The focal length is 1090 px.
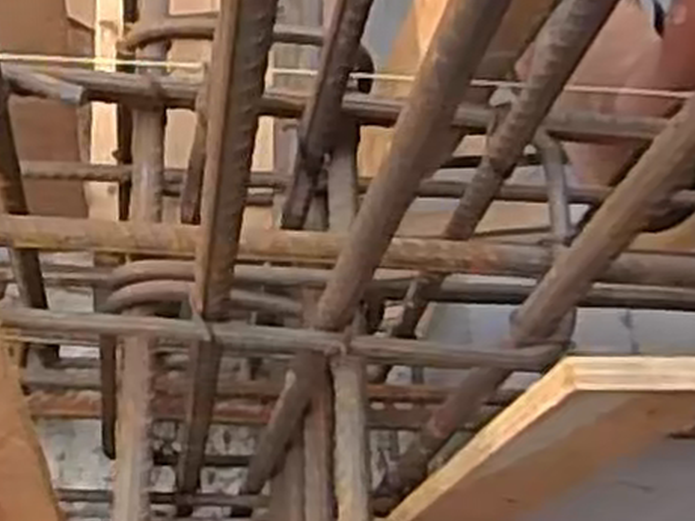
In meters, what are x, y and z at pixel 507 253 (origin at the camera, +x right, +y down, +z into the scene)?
(0.062, -0.002, 0.445)

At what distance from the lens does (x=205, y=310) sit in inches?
15.26

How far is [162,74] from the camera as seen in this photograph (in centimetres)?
44.4

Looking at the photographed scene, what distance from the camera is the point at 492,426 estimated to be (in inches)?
17.84

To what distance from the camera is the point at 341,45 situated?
15.44 inches

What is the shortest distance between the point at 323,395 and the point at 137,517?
0.137m

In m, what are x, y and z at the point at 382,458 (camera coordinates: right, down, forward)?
(0.023, 0.135, 0.747)

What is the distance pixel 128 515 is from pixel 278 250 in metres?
0.117

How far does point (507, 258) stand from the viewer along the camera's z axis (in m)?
0.445

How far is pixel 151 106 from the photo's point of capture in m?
0.453

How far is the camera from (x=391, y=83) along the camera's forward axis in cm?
46.3

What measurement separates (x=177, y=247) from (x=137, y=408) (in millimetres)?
65

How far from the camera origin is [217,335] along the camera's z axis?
0.392 m

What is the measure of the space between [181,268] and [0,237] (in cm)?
7.2

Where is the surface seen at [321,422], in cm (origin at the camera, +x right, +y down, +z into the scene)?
(-1.2, 7.5, 50.6)

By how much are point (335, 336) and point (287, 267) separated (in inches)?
1.67

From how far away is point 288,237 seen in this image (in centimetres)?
43.2
